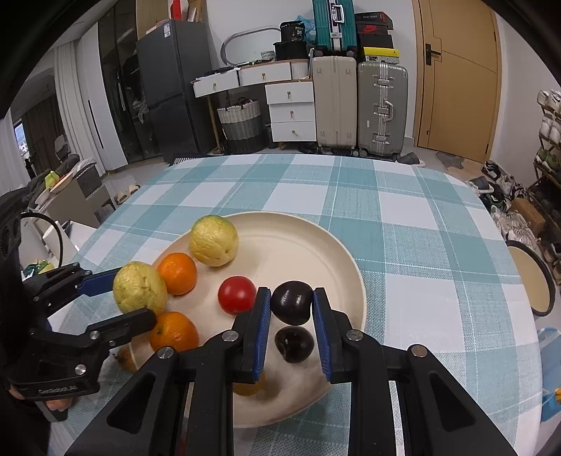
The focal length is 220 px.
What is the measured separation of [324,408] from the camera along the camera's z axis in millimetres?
105

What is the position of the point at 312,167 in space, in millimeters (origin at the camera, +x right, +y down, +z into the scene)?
(36, -122, 337)

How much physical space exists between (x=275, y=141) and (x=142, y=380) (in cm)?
171.2

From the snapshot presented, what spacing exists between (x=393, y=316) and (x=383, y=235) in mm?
93

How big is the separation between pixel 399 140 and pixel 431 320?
1.47 metres

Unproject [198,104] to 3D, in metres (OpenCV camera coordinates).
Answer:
(-0.771, -1.160, 1.413)

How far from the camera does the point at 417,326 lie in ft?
0.45

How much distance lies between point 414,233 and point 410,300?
8.7 cm

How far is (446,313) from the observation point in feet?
0.45

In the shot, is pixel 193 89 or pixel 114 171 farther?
pixel 114 171

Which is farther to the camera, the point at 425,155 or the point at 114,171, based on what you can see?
the point at 114,171

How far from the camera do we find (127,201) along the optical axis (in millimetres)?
348

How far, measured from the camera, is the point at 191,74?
1.22m

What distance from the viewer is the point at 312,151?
5.126 ft

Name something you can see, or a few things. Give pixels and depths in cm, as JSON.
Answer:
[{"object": "dark plum", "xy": [292, 302], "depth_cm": 10.9}, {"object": "held guava", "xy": [140, 287], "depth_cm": 12.3}]

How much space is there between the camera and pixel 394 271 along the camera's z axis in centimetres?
17.7

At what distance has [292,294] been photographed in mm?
111

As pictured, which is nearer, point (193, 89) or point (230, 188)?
point (230, 188)
